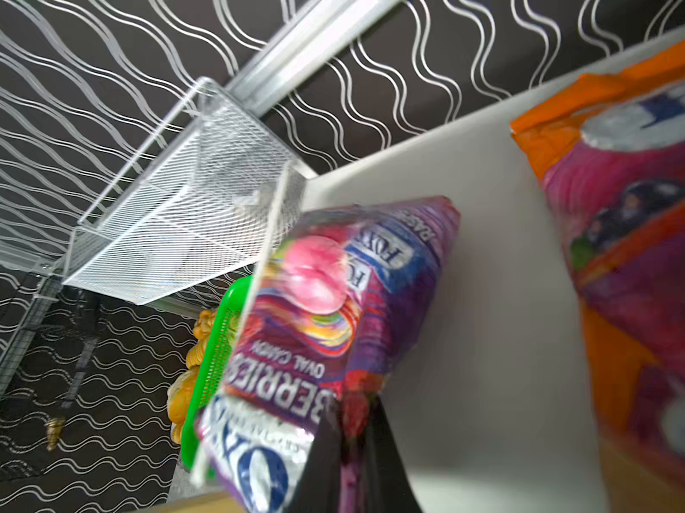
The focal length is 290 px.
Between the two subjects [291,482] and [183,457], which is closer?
[291,482]

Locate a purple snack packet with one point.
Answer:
(324, 311)

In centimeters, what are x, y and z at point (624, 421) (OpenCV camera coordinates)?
(6.6, 3.6, 6.6)

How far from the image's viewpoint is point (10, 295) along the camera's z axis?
649 mm

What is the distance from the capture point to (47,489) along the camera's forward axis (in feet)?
2.095

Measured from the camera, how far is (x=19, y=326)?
64.0 cm

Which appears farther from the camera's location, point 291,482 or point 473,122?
point 473,122

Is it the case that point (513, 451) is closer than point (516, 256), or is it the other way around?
point (513, 451)

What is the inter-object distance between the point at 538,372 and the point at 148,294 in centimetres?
48.8

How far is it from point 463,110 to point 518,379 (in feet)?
0.904

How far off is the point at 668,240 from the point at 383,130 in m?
0.292

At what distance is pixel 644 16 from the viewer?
0.690ft

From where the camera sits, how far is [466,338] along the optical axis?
0.118 metres

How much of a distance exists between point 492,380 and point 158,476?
39.81 inches

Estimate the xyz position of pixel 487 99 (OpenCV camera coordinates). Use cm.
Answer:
(14.7, -14.9, 28.2)

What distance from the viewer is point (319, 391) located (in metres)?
0.097

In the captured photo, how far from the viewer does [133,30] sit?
0.265 metres

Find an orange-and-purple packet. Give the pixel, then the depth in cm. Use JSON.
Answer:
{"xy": [666, 248], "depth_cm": 6.8}

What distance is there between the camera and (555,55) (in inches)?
9.47
